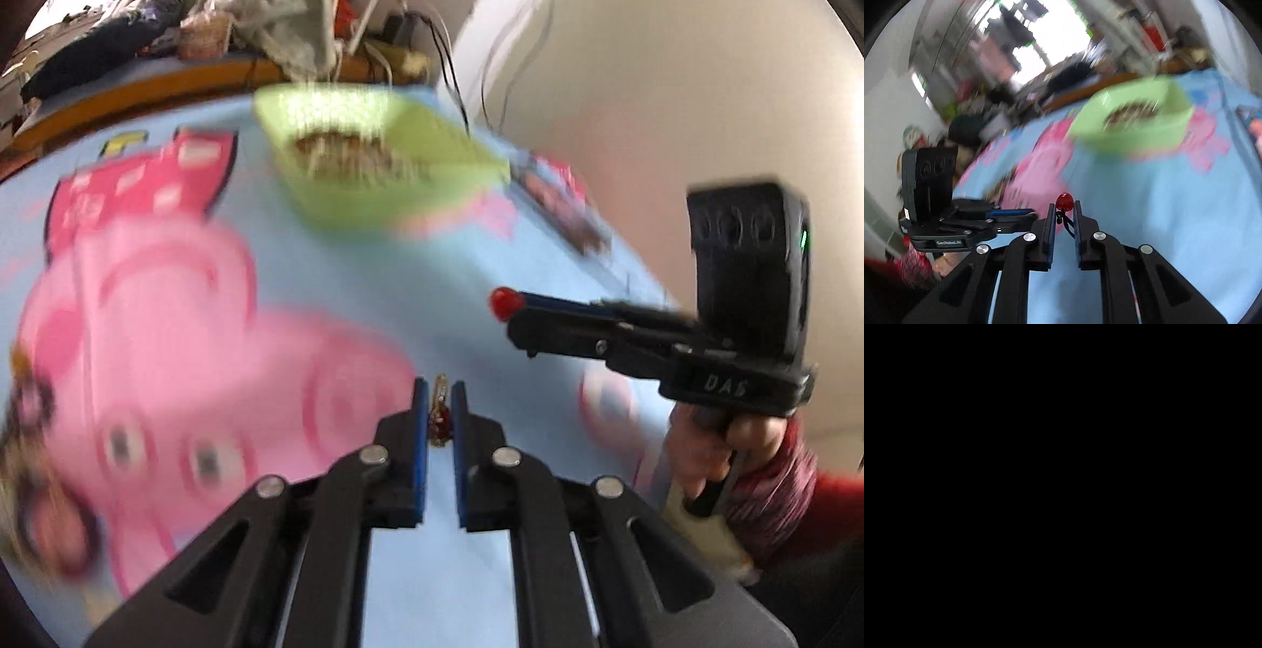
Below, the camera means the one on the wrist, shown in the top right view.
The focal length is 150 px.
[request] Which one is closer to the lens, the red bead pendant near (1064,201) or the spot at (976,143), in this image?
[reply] The red bead pendant near (1064,201)
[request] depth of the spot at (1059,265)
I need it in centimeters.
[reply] 13.7 centimeters
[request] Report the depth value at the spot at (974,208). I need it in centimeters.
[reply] 16.0 centimeters
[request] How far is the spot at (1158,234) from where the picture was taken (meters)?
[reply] 0.106 meters
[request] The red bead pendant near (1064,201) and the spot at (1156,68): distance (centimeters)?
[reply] 44.2 centimeters
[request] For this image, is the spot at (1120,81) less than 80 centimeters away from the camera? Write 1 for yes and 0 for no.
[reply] 1
